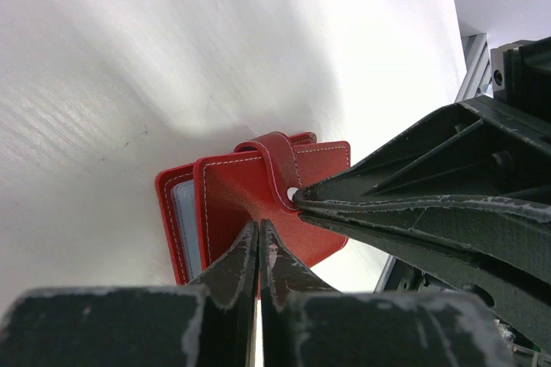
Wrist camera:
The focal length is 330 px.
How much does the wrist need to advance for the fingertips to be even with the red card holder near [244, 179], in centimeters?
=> 1.1
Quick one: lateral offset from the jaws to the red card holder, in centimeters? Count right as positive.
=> -0.6
